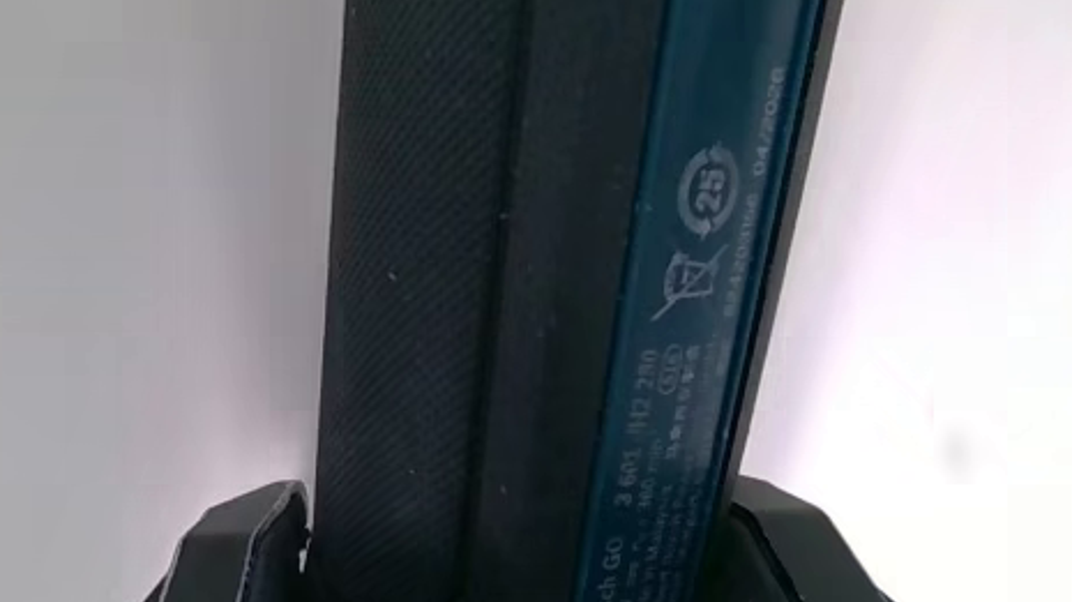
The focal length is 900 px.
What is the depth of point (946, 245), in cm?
9.8
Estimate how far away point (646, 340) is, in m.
0.064
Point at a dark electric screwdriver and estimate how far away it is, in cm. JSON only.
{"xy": [572, 137], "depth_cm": 6.0}
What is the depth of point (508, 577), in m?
0.070
